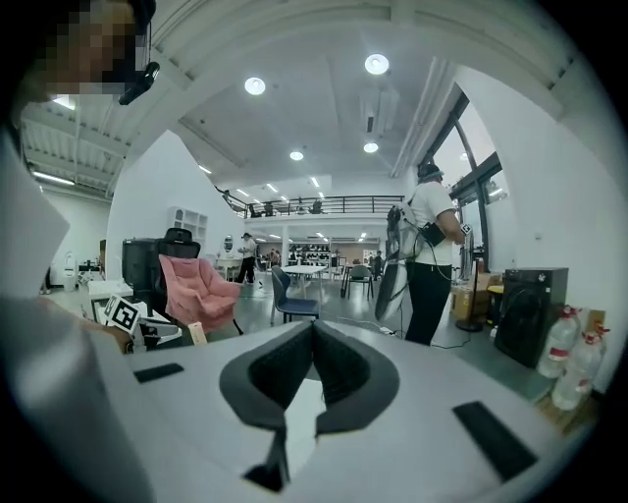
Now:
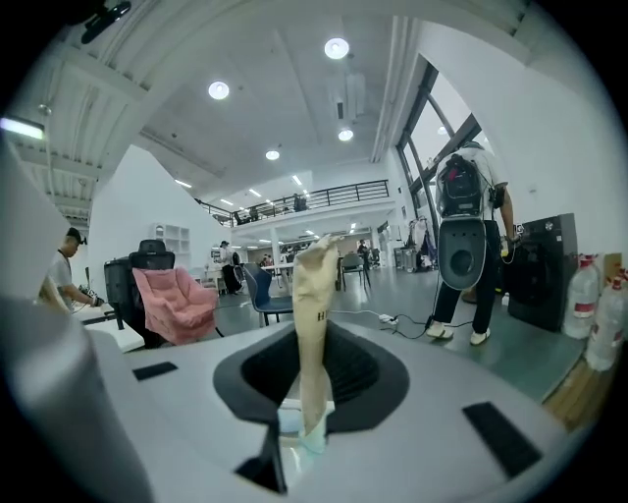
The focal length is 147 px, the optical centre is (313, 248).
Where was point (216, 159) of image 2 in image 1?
[240, 150]
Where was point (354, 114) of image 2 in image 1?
[382, 129]
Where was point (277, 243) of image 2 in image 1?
[287, 240]
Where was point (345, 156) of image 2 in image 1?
[367, 167]
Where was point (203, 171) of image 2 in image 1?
[225, 159]
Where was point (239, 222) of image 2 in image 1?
[253, 215]
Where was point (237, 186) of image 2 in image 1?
[256, 179]
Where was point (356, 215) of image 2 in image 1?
[368, 226]
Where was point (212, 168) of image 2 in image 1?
[234, 158]
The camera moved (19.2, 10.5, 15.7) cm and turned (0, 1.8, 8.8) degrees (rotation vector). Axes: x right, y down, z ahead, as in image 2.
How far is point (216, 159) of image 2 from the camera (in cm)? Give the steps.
Same point in image 1: (240, 150)
Lens distortion: too large to triangulate
Estimated depth ≈ 534.4 cm
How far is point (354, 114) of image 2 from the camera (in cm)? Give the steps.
Same point in image 1: (382, 129)
Lens distortion: too large to triangulate
Estimated depth ≈ 367.9 cm
